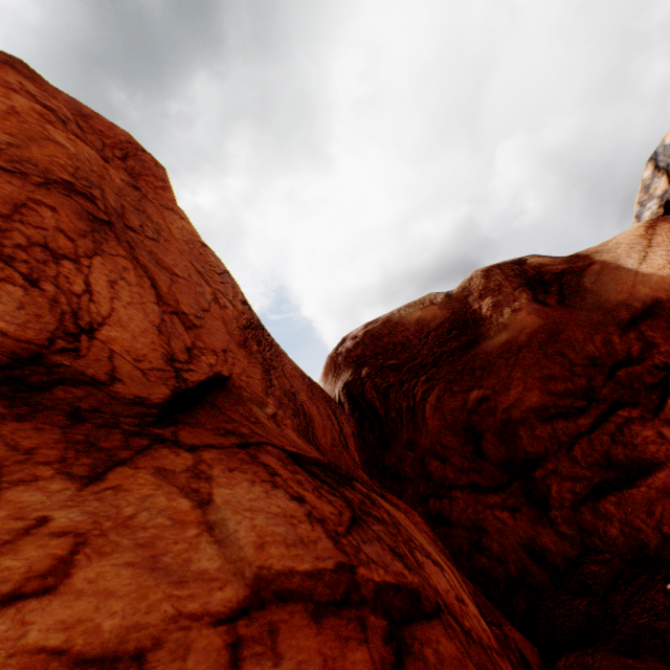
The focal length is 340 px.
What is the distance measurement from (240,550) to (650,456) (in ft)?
32.9

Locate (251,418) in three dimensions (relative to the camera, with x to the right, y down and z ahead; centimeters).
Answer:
(-125, 125, 505)

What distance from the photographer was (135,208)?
7.34m

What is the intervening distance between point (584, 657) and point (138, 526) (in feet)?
27.3

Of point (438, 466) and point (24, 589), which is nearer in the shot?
point (24, 589)

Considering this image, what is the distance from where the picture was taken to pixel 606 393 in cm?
877

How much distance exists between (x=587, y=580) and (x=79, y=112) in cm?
1577

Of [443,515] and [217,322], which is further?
[443,515]

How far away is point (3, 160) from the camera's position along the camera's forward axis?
184 inches

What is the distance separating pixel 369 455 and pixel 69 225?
10.5 m

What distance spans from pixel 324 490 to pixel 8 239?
461 centimetres

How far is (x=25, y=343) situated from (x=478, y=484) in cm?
1056

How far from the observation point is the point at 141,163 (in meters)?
8.55

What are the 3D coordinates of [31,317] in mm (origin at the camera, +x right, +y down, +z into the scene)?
(-3225, -184, 3564)

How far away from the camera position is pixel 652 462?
26.0ft

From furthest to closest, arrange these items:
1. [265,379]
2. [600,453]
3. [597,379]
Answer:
[597,379]
[600,453]
[265,379]

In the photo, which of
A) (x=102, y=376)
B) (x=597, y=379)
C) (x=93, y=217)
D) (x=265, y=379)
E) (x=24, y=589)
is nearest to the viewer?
(x=24, y=589)

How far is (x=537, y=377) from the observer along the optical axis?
9.88 metres

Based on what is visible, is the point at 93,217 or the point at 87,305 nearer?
the point at 87,305

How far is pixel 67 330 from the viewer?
151 inches

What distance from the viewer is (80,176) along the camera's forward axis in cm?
584

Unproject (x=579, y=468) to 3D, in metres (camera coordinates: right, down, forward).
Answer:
(6.23, 3.40, 8.53)

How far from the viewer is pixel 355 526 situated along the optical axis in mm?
3387
